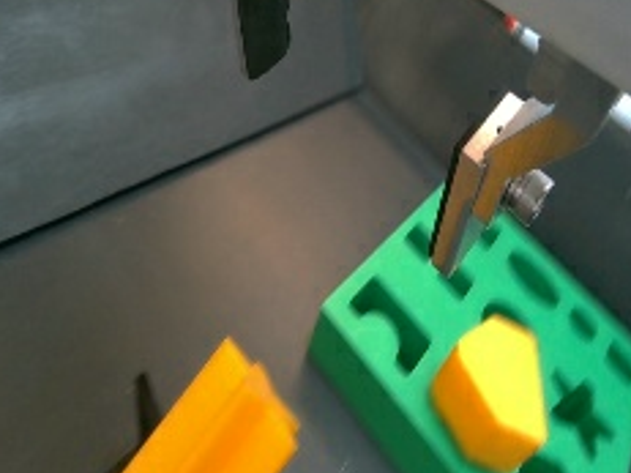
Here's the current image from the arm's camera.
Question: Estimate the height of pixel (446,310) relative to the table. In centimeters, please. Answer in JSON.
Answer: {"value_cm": 4.9}

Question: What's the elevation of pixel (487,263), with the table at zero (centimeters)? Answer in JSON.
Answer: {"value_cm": 4.9}

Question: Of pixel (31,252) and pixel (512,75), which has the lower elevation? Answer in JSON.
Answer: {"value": "pixel (31,252)"}

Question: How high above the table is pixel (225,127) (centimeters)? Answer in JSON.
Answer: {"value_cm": 1.6}

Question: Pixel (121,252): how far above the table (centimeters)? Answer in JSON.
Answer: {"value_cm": 0.0}

